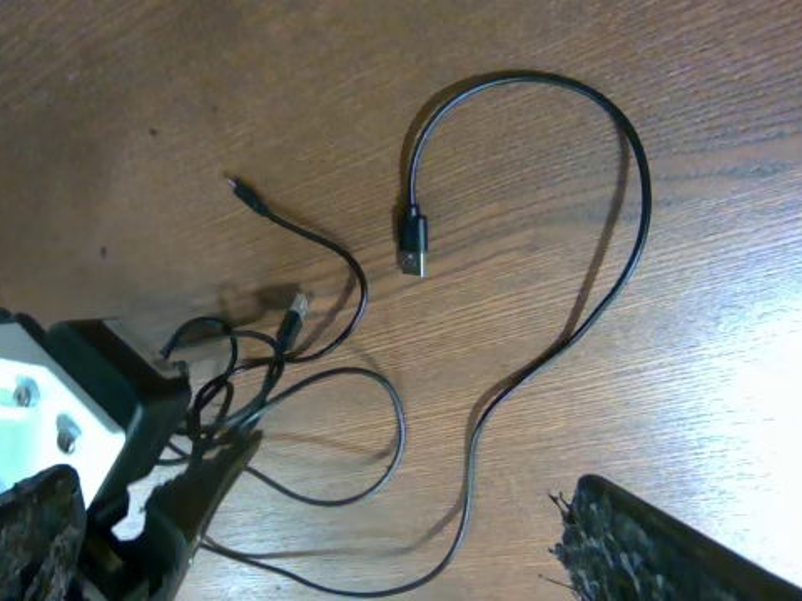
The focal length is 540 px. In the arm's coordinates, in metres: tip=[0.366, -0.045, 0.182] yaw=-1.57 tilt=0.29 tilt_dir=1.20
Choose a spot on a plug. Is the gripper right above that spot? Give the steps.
Plug: at (411, 252)
Where the gripper would land: (437, 254)
Error right in the image: about -0.012 m
Error up in the image: about 0.002 m
Image right, in the arm's axes = (cos(yaw), sin(yaw)) = (cos(-1.57), sin(-1.57)) = (0.001, -1.000)
Image up, in the arm's axes = (-sin(yaw), cos(yaw)) = (1.000, 0.001)
Move = error right * image right + error up * image up = -0.012 * (0.001, -1.000) + 0.002 * (1.000, 0.001) = (0.002, 0.012) m
Goal = tip + move = (0.366, -0.045) + (0.002, 0.012) = (0.368, -0.033) m
Distance to move = sqrt(0.002^2 + 0.012^2) = 0.012 m
Lined up (within 0.02 m)? 0.012 < 0.02, so yes
